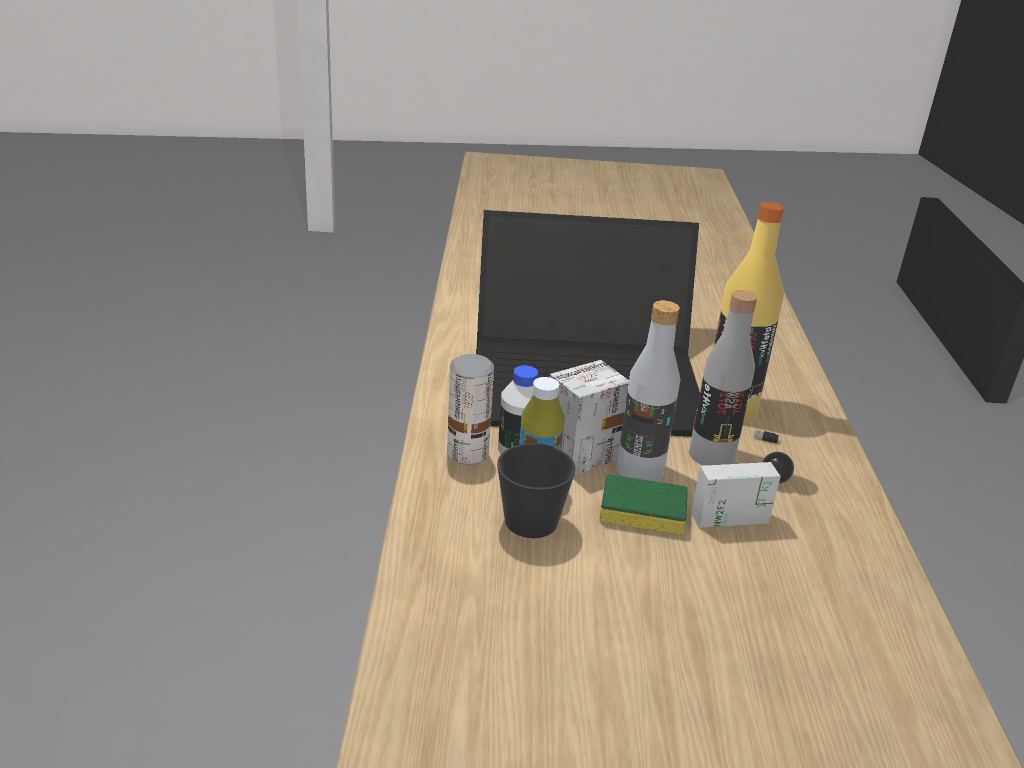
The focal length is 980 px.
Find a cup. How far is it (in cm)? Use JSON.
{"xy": [533, 503], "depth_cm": 107.9}
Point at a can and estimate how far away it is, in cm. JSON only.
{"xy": [470, 408], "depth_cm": 118.3}
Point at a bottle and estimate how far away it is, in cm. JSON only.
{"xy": [651, 400], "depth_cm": 115.6}
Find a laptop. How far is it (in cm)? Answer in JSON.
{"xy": [583, 295], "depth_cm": 147.7}
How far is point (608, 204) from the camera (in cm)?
206.6
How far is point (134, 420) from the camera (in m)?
2.413
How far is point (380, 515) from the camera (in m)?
2.157
